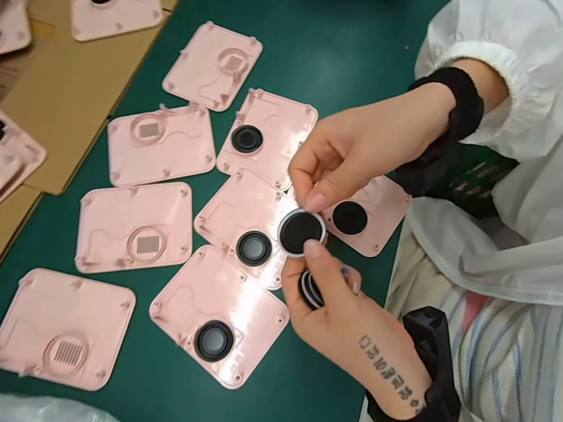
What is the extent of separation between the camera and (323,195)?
0.212 metres

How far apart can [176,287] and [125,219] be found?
0.331ft

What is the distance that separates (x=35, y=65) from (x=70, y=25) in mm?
77

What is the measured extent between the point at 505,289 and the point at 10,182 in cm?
56.1

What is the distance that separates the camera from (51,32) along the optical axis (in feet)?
1.347

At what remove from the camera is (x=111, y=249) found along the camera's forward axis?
31.9 cm

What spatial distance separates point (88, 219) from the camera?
328 millimetres

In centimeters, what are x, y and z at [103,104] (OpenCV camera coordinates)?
(-23.5, -13.9, 37.7)

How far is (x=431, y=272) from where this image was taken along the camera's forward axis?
42.5 cm

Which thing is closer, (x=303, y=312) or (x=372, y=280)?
(x=303, y=312)

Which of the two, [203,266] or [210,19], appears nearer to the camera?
[203,266]

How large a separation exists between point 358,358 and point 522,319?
0.198 m

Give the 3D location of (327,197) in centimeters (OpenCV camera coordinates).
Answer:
(3.4, -1.0, 21.2)

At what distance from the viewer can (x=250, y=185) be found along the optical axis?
34.0cm

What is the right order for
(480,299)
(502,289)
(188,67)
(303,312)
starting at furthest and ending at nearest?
1. (188,67)
2. (480,299)
3. (502,289)
4. (303,312)

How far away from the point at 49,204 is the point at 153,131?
0.146m

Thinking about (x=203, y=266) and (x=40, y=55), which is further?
(x=40, y=55)

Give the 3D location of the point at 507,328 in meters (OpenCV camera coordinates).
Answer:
(0.227, 0.118, 0.288)

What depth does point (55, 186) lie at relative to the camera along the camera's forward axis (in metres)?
0.338

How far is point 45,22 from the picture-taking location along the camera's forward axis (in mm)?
417

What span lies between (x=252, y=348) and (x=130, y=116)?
0.318 metres

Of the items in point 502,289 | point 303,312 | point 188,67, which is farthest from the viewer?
point 188,67

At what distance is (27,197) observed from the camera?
33.5cm
